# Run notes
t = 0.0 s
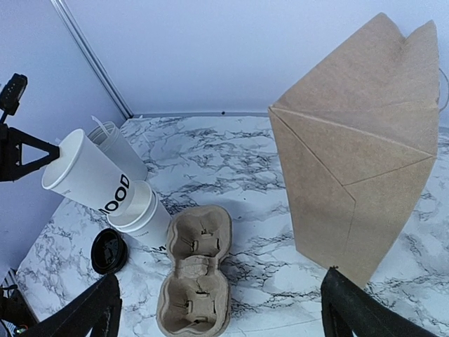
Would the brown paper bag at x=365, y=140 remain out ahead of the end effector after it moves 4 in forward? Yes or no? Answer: no
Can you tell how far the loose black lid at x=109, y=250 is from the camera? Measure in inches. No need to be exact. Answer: 17 in
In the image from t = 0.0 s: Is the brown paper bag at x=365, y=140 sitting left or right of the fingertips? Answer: right
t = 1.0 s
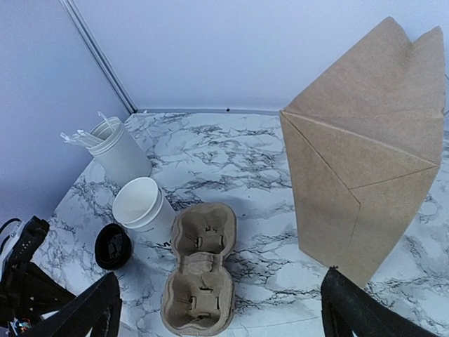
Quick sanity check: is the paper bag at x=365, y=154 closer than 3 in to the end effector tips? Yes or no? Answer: no
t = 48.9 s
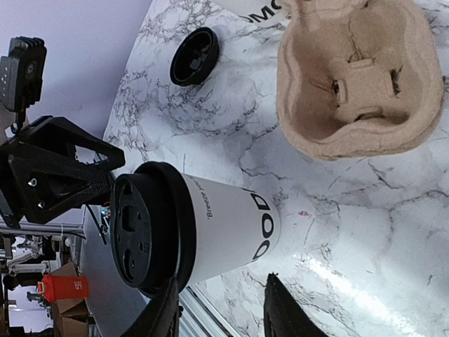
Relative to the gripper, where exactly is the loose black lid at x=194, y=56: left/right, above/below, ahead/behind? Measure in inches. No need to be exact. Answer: left by 1 in, up by 3 in, forward by 12 in
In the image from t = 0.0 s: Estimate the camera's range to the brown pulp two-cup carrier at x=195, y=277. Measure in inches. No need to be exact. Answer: 12 in
